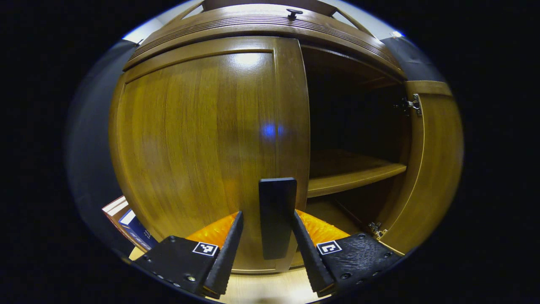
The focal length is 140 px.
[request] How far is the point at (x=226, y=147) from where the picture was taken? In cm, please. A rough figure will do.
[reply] Around 12 cm.
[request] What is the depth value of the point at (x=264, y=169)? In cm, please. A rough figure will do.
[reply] Around 13 cm.
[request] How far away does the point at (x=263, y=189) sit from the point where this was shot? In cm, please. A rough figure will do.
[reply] Around 11 cm.
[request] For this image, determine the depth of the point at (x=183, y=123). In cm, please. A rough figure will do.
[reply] Around 11 cm.
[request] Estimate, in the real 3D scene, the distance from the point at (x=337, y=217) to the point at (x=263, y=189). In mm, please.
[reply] Around 443 mm.
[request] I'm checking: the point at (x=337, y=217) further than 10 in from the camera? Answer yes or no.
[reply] Yes.
